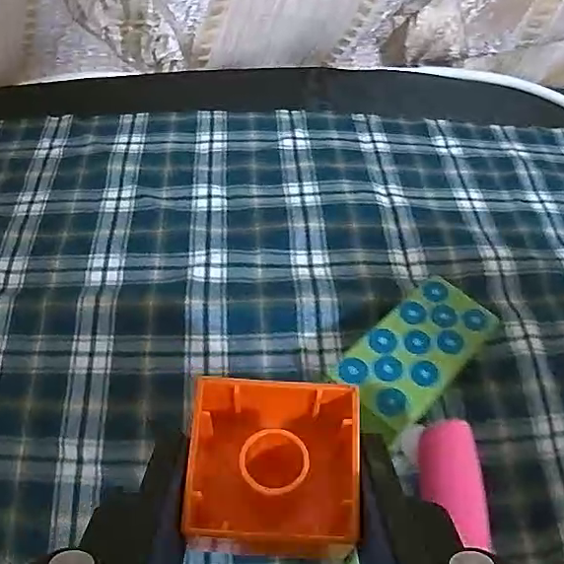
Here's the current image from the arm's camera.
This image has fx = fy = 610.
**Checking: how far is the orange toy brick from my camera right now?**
Roughly 108 mm

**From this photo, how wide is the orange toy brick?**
Roughly 30 mm

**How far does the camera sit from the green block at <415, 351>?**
Roughly 188 mm

